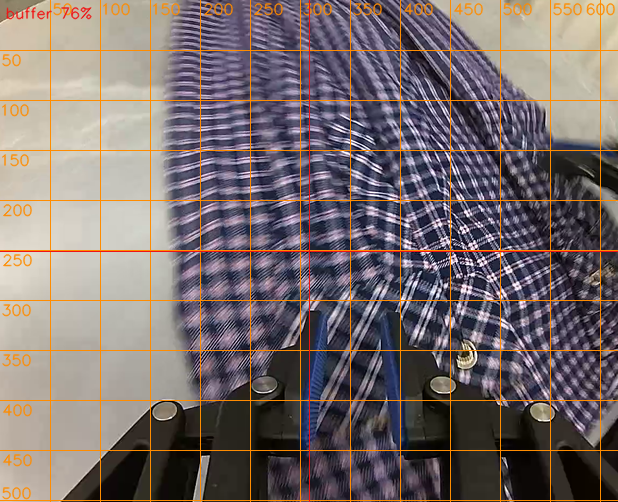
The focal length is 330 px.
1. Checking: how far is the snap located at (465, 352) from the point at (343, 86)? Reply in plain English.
The distance of the snap located at (465, 352) from the point at (343, 86) is about 16.5 cm.
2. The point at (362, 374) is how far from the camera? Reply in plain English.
In this image, the depth of the point at (362, 374) is roughly 11.8 cm.
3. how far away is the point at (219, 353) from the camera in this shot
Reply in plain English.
Judging by eye, the point at (219, 353) is 11.4 cm from the camera.
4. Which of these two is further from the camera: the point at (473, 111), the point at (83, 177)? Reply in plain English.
Of the pair the point at (473, 111) and the point at (83, 177), the one farther out is the point at (473, 111).
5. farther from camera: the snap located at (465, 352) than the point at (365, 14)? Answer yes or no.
no
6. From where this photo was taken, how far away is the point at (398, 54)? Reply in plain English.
In this image, the depth of the point at (398, 54) is roughly 21.3 cm.
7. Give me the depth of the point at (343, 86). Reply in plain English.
The depth of the point at (343, 86) is 18.9 cm.
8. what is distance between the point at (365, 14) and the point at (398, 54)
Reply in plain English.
The distance of the point at (365, 14) from the point at (398, 54) is about 7.3 cm.
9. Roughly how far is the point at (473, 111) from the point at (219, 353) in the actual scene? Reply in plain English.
The segment joining the point at (473, 111) and the point at (219, 353) has a length of 21.0 cm.
